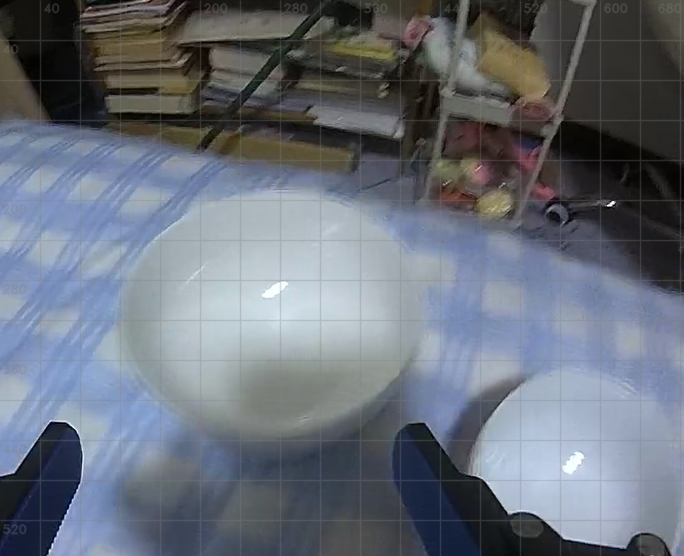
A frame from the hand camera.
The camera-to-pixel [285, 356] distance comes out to 10in.
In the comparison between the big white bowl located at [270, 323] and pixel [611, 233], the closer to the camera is the big white bowl located at [270, 323].
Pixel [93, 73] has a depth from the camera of 34in.
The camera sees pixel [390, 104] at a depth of 36in.
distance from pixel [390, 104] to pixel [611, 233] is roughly 22in
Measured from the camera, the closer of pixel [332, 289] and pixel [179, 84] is pixel [332, 289].
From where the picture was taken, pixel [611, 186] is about 42in away.
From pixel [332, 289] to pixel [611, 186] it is 43in.
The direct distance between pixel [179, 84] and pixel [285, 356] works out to 33in.
